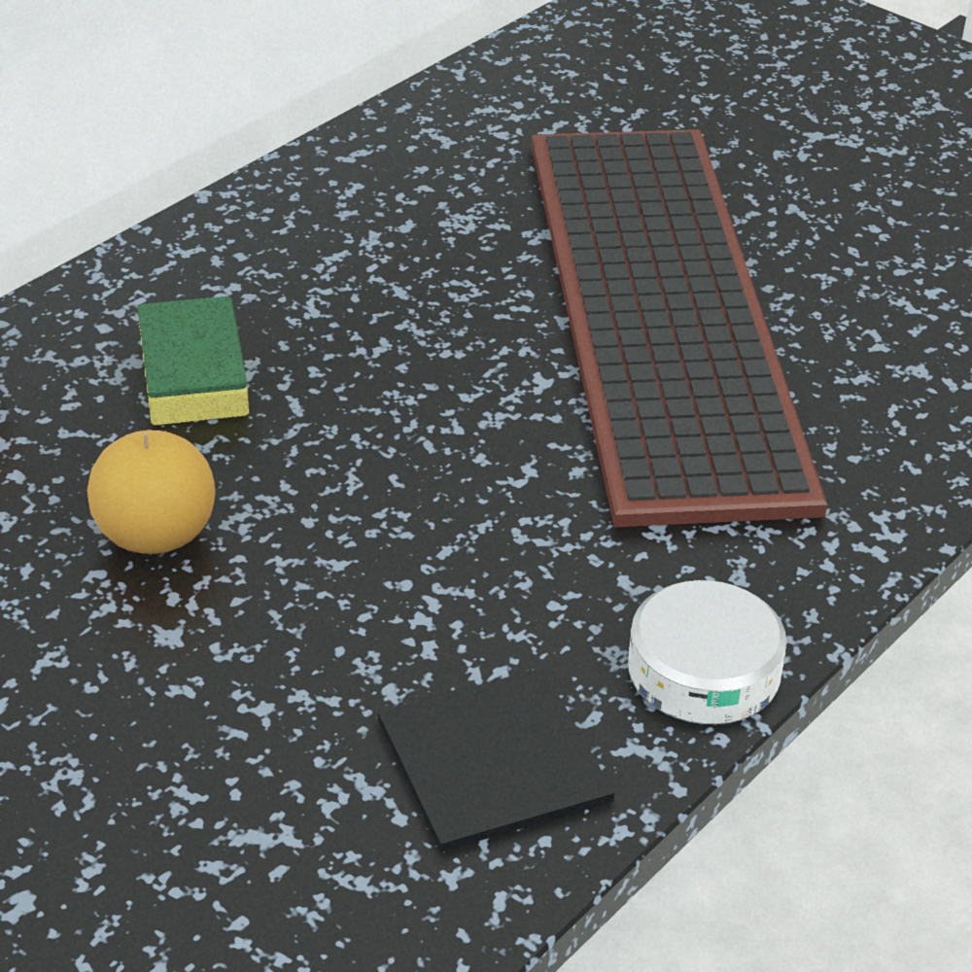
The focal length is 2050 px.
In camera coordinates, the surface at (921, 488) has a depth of 4 feet.
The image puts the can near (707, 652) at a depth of 4 feet.
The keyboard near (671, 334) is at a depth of 4 feet.
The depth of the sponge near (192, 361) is 4 feet.
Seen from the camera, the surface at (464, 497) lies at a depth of 4 feet.
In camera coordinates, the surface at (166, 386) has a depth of 4 feet.
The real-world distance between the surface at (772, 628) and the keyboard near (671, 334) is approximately 1 foot.
